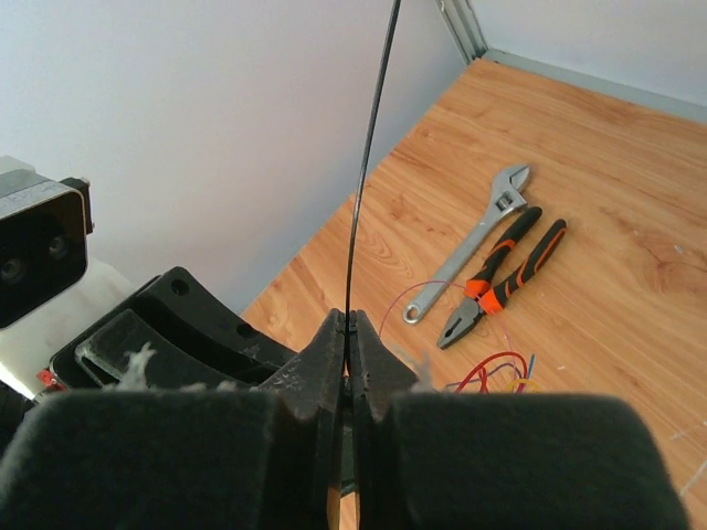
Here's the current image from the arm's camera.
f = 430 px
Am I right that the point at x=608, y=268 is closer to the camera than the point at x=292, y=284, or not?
yep
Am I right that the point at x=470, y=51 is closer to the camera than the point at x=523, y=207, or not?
nope
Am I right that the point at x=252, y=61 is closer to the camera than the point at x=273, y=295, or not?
yep
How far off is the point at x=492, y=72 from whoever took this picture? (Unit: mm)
The camera is separated from the point at x=492, y=72 by 663 millimeters.
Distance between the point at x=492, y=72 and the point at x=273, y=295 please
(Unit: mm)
The vector from the point at x=492, y=72 to the point at x=273, y=295 has a length of 499 millimeters.
